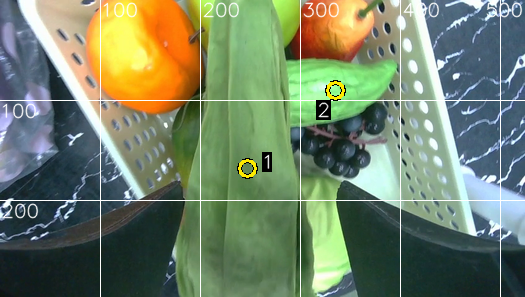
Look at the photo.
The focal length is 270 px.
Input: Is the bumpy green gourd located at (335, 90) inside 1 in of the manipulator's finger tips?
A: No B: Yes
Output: A
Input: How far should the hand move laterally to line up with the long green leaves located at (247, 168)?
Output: 0.2 in left
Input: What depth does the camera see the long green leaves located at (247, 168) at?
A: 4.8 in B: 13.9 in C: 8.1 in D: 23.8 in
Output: A
